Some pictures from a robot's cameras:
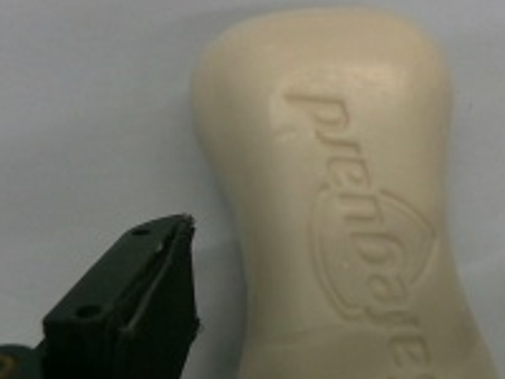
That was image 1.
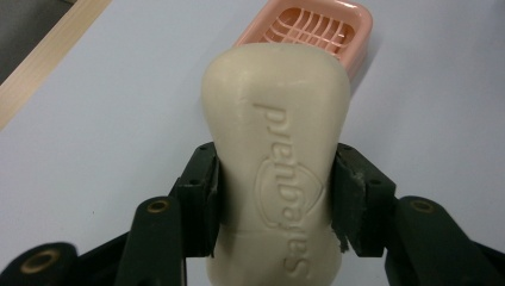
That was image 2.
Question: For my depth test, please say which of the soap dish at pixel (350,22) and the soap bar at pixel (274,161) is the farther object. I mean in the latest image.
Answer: the soap dish

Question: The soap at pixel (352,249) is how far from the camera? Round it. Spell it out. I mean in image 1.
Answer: three inches

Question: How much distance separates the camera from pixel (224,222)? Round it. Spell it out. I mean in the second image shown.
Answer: four inches

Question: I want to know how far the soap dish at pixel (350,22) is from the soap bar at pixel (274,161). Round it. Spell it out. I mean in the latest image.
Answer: seven inches

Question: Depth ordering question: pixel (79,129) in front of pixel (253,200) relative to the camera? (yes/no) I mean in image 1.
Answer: no

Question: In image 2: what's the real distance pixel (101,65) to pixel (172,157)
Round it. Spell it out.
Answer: six inches

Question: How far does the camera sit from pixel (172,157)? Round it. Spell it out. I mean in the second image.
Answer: nine inches

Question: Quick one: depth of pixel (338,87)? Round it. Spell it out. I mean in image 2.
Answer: three inches

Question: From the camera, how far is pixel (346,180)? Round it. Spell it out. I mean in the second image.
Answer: three inches

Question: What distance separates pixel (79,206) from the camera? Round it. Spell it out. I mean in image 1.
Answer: five inches

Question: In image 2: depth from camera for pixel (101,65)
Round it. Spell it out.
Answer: eleven inches

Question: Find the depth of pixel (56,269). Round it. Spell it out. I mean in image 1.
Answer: five inches

